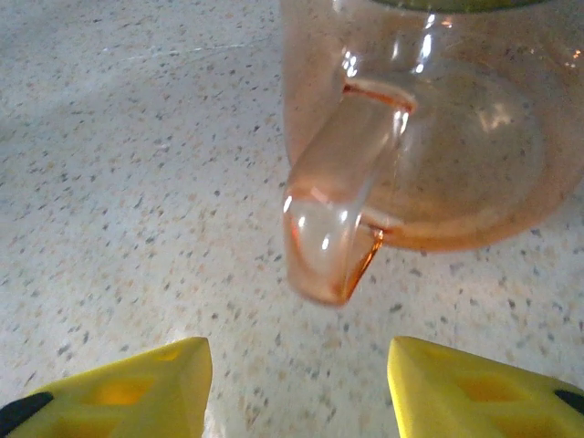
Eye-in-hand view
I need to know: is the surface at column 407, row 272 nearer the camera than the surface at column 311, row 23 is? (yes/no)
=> Yes
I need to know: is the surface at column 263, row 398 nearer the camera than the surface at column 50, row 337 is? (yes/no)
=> Yes
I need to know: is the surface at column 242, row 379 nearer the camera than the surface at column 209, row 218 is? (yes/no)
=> Yes
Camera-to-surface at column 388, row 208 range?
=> 0.131 m
